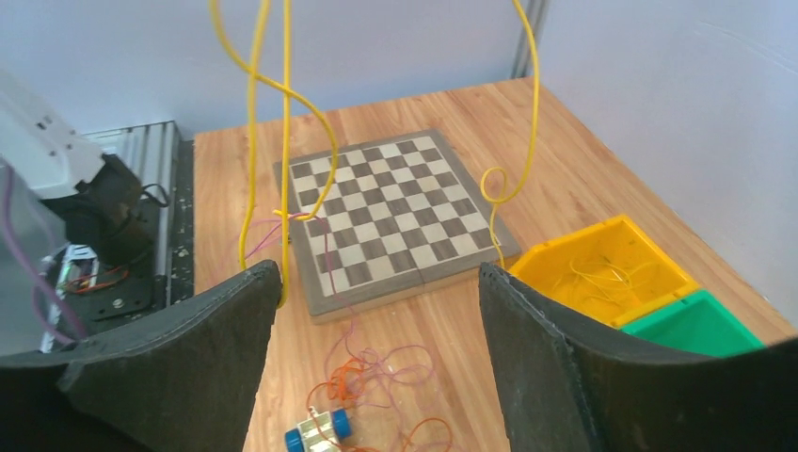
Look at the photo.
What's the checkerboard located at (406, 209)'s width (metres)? Approximately 0.284 metres.
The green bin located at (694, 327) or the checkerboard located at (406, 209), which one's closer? the green bin
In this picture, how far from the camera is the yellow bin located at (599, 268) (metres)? Approximately 0.546 metres.
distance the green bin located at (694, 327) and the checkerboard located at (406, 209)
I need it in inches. Approximately 14.7 inches.
